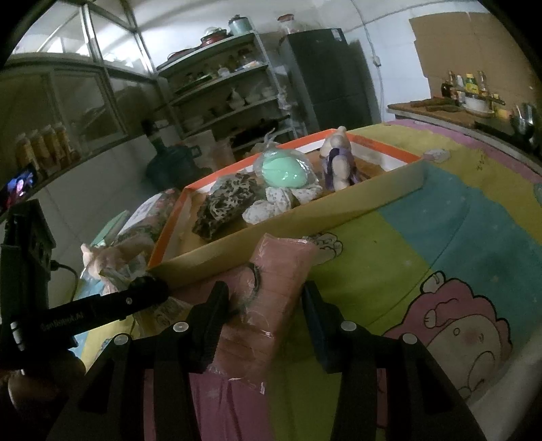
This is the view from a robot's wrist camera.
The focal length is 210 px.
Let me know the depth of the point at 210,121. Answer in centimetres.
168.9 centimetres

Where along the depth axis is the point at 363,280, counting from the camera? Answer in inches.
5.2 inches

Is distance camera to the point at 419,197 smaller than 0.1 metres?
No

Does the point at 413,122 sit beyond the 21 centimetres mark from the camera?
Yes

